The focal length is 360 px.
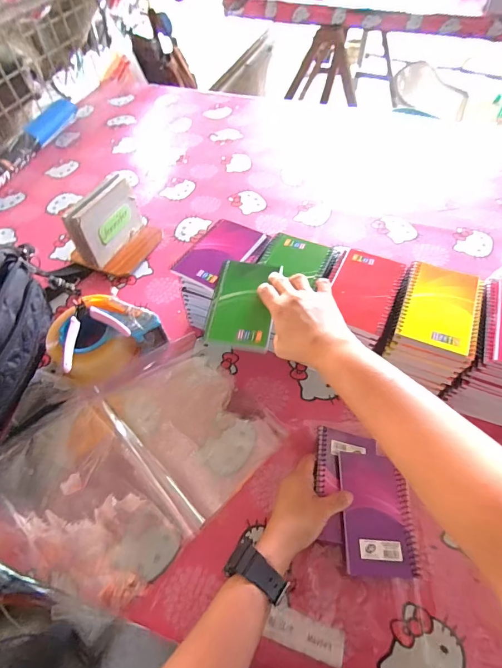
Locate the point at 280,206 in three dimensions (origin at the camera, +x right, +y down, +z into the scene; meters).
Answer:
(0.064, -0.279, 0.776)

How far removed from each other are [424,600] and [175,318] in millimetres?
508

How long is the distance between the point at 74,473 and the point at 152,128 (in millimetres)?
912

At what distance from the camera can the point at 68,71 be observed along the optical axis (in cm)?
109.0

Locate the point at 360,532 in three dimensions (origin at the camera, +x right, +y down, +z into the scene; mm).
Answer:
(131, 238, 426)

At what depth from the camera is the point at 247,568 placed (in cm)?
35.2

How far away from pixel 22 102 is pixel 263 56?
5.973 feet

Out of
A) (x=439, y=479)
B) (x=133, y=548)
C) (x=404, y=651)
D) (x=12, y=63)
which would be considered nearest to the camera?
(x=439, y=479)

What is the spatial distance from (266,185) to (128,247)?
0.35 metres

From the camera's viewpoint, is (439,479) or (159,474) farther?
(159,474)

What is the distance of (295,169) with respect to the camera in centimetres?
85.0

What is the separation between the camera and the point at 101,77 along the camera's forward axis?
1.17 m

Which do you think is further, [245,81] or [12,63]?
[245,81]

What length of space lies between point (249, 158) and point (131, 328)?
0.58m

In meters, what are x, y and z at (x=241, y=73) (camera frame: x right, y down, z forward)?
(-0.051, -1.462, 1.994)

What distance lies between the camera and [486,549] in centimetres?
23.4

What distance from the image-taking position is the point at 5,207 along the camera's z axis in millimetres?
810

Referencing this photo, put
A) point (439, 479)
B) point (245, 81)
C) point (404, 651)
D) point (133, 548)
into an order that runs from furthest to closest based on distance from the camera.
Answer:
point (245, 81) → point (133, 548) → point (404, 651) → point (439, 479)

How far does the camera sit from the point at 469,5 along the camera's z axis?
5.198ft

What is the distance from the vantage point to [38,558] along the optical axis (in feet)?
1.40

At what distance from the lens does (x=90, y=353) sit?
53.0 cm

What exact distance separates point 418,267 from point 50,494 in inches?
22.41
